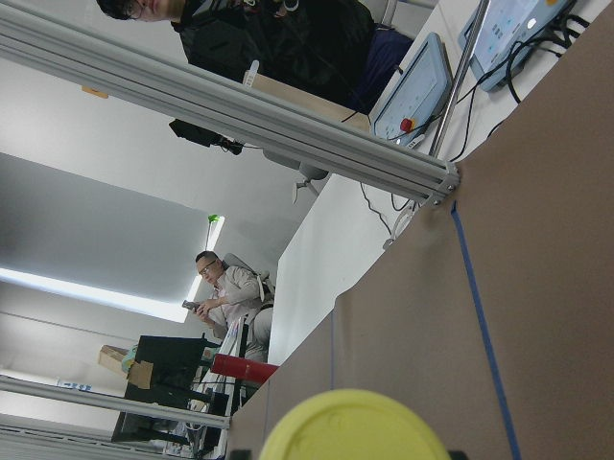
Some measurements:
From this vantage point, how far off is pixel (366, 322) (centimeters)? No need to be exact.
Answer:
Around 76 cm.
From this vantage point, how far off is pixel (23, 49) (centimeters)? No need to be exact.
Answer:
Around 48 cm.
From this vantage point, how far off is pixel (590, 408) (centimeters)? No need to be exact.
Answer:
Around 35 cm.
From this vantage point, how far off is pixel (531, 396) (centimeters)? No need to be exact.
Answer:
Around 41 cm.
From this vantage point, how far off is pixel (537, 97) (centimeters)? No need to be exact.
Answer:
Around 51 cm.
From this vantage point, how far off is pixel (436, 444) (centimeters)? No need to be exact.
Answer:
Around 14 cm.
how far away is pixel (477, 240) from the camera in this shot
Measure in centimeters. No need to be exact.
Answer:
Around 55 cm.
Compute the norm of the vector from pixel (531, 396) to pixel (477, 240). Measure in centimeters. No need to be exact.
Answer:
Around 20 cm.
